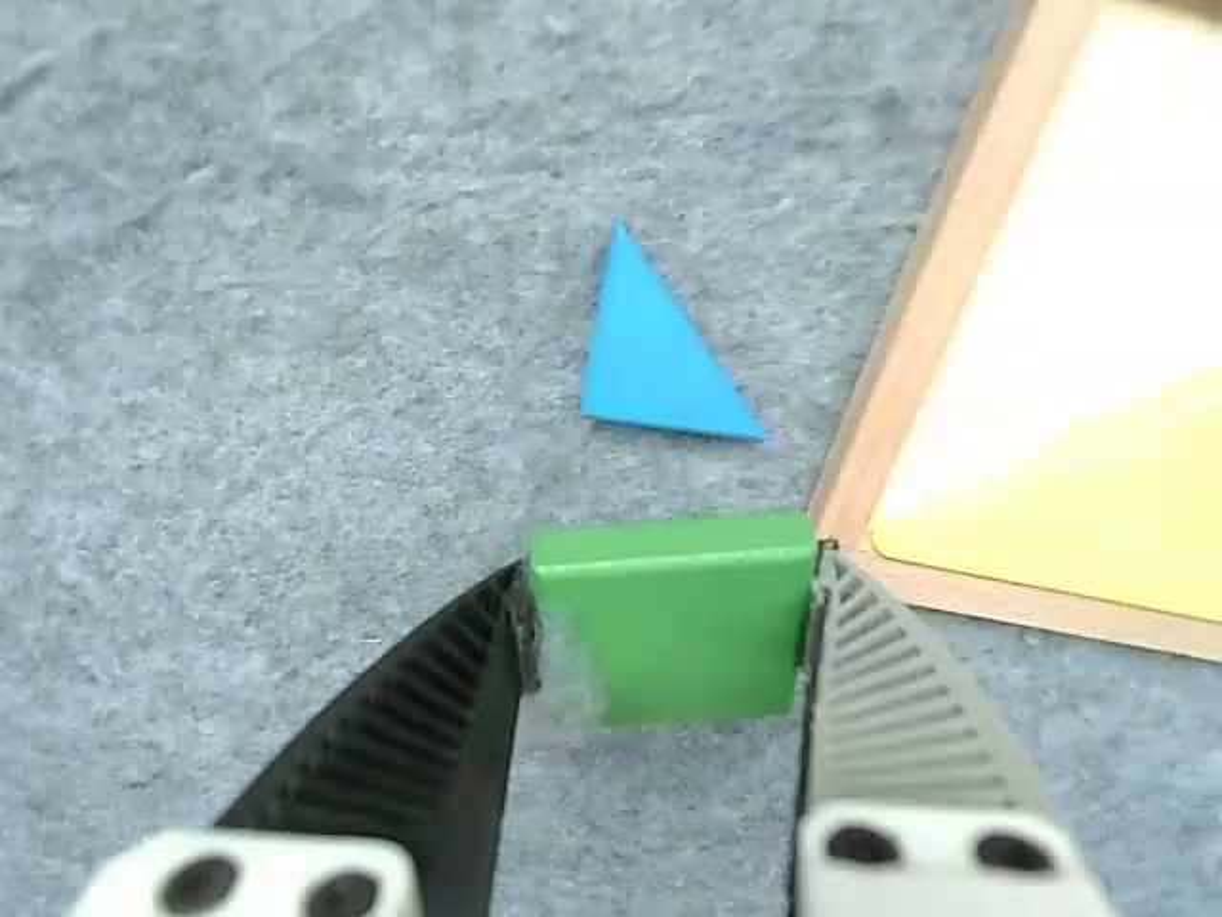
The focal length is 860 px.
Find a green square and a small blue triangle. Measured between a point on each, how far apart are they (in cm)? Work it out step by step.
Green square: pixel (684, 612), depth: about 12.2 cm
Small blue triangle: pixel (652, 373), depth: about 15.0 cm
Offset in the image plane: about 3.7 cm
Depth offset = 15.0 - 12.2 = 2.8 cm
Total distance = sqrt(offset in the image plane^2 + depth offset^2) = sqrt(3.7^2 + 2.8^2) = 4.6 cm
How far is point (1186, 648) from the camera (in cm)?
17.7
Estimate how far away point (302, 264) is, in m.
0.151
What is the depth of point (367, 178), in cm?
14.4
